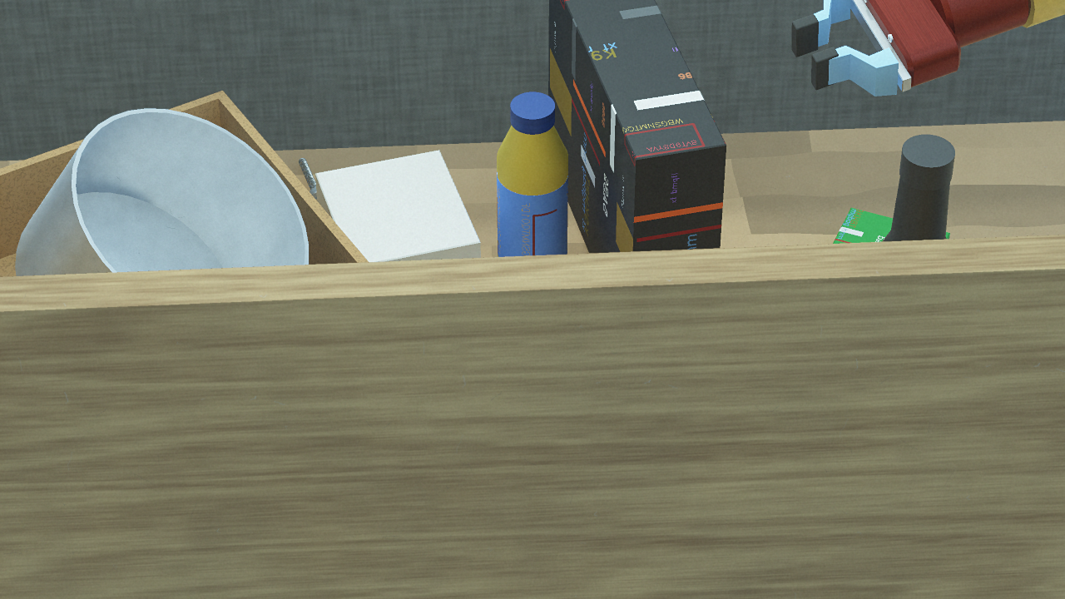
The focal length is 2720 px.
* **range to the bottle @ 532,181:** 6.0 feet
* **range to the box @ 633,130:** 5.8 feet
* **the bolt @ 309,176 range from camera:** 6.5 feet
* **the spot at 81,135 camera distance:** 7.5 feet
